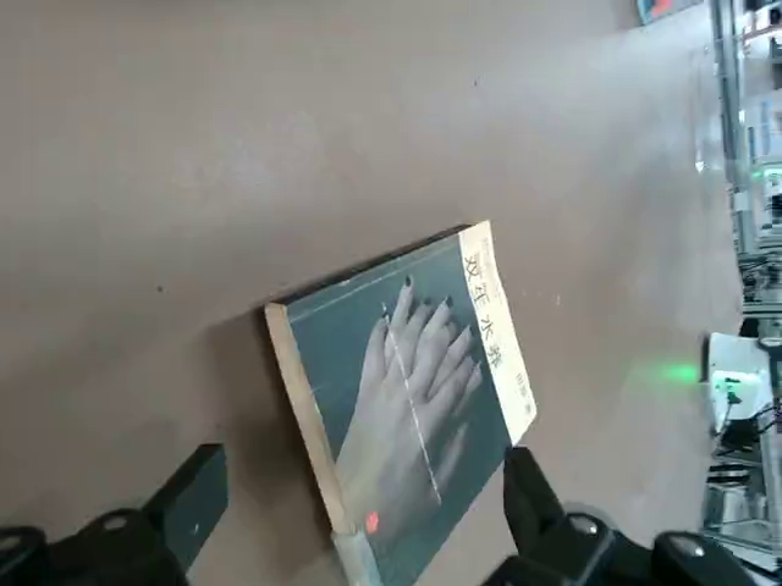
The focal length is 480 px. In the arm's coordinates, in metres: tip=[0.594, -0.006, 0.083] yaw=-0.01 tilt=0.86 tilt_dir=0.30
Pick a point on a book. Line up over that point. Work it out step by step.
Book: at (403, 391)
Going straight down, the gripper lands at: (237, 424)
Gap right in the picture ≈ 0.083 m
Gap up in the picture ≈ 0.011 m
Picture right, in the arm's axes = (cos(yaw), sin(yaw)) = (cos(-0.01), sin(-0.01)) = (1.000, -0.010)
Picture up, in the arm's axes = (-sin(yaw), cos(yaw)) = (0.010, 1.000)
Move = gap right · picture right + gap up · picture up = 0.083 · (1.000, -0.010) + 0.011 · (0.010, 1.000) = (0.083, 0.010) m
New position = tip + move = (0.594, -0.006) + (0.083, 0.010) = (0.677, 0.004) m
Distance to move = √(0.083² + 0.010²) = 0.084 m
Lined up already (within 0.02 m)? 0.084 ≥ 0.02, so no
